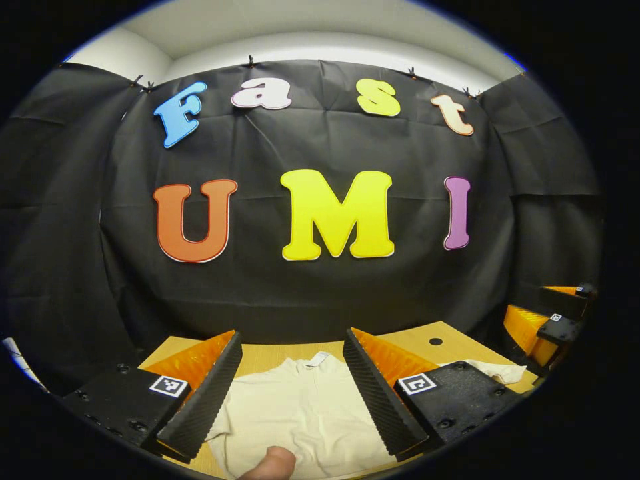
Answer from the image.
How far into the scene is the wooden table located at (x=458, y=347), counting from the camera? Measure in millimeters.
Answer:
Depth: 507 millimeters.
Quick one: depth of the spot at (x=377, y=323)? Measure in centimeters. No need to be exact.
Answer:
Looks like 67 centimeters.
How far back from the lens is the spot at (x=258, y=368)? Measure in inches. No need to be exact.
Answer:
Its depth is about 19 inches.
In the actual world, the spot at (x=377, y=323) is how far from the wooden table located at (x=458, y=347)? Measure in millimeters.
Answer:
I'd say 319 millimeters.
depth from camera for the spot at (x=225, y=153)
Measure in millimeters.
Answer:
About 606 millimeters from the camera.
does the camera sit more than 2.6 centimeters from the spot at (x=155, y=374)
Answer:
yes
